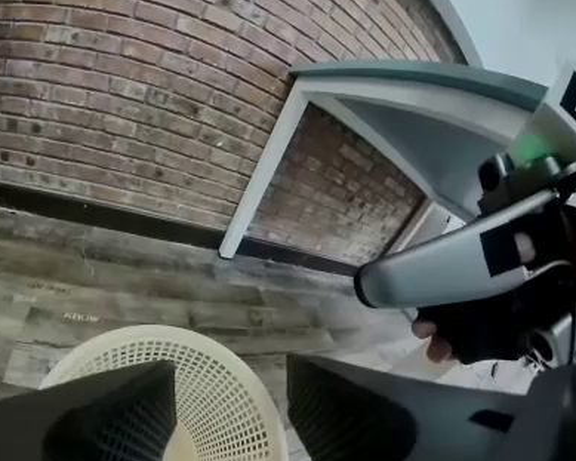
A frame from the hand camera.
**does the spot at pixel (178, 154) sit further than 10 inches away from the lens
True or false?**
True

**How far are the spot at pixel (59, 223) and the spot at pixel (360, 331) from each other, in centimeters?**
130.3 centimeters

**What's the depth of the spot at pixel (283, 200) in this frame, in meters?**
0.948 meters

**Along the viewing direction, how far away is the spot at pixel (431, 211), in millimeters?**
1491 millimeters

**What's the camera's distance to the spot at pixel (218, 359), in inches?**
10.2 inches

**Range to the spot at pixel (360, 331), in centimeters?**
98.3 centimeters

